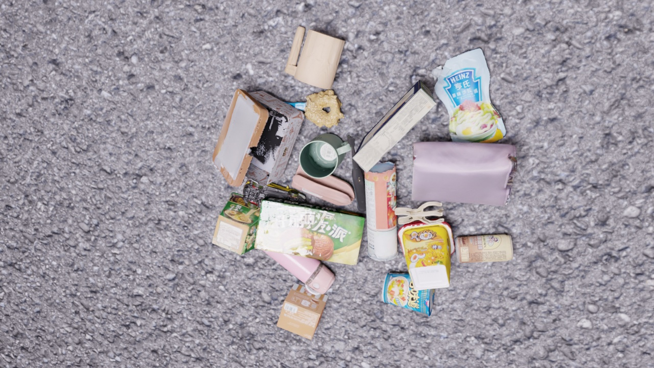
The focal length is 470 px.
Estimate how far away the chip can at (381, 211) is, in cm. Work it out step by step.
Opposite edges: (380, 162), (381, 261)
Actual size across the line of sight ≈ 21.9 cm
Size in pixels = sqrt((381 - 380)^2 + (261 - 162)^2) = 99 px
Depth = focal length * actual size / size in pixels = 470 * 21.9 / 99 = 104.0 cm
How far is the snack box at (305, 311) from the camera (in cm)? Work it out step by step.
Opposite edges: (304, 286), (287, 330)
Actual size across the line of sight ≈ 11.8 cm
Size in pixels = sqrt((304 - 287)^2 + (330 - 286)^2) = 47 px
Depth = focal length * actual size / size in pixels = 470 * 11.8 / 47 = 118.0 cm
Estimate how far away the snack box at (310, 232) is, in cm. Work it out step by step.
Opposite edges: (258, 223), (361, 240)
Actual size across the line of sight ≈ 24.0 cm
Size in pixels = sqrt((361 - 258)^2 + (240 - 223)^2) = 104 px
Depth = focal length * actual size / size in pixels = 470 * 24.0 / 104 = 108.5 cm
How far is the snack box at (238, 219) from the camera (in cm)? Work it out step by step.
Opposite edges: (241, 195), (227, 249)
Actual size across the line of sight ≈ 13.5 cm
Size in pixels = sqrt((241 - 227)^2 + (249 - 195)^2) = 56 px
Depth = focal length * actual size / size in pixels = 470 * 13.5 / 56 = 113.3 cm
